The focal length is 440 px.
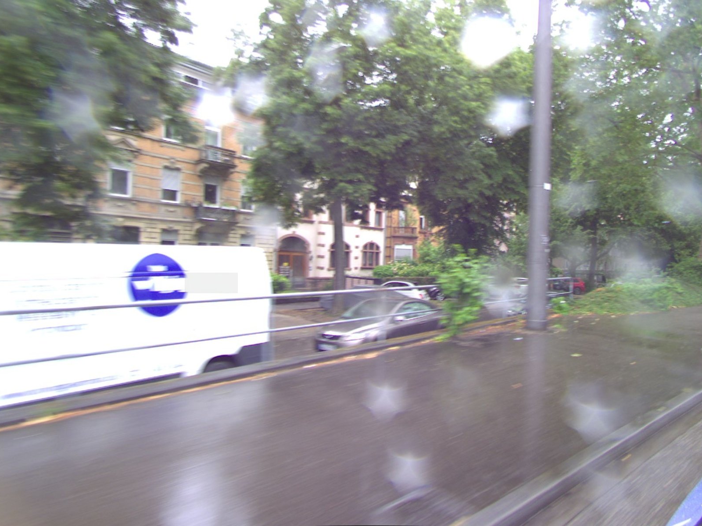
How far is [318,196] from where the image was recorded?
21.8m

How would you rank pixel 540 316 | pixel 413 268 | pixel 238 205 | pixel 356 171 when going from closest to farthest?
pixel 540 316 → pixel 356 171 → pixel 238 205 → pixel 413 268

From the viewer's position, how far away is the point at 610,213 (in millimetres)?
37751

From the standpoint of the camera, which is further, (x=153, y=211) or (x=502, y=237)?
(x=153, y=211)

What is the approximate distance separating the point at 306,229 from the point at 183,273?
26.5 meters

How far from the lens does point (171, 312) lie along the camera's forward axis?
645 centimetres

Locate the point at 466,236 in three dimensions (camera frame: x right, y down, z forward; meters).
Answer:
(6.50, -1.45, 24.22)

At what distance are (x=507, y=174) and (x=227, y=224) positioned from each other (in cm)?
1728

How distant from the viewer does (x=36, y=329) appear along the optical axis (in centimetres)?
536

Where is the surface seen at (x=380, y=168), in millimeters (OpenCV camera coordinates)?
(1218, -3798, 18001)

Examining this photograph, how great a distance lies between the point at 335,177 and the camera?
14750mm

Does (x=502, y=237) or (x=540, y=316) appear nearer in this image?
(x=540, y=316)

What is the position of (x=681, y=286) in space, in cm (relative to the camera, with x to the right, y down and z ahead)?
(1149, 78, 1465)

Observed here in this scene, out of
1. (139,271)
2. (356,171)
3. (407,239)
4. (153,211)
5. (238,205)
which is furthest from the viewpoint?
(407,239)

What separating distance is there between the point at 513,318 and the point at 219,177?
76.5 ft

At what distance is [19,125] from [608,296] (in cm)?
1414

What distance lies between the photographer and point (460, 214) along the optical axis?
2467 centimetres

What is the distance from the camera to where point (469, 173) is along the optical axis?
20727 millimetres

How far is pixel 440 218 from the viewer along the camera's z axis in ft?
76.6

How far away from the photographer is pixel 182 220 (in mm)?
26423

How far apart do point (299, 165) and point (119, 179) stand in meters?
11.5

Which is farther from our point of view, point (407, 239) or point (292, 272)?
point (407, 239)

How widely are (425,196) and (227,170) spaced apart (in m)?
13.1
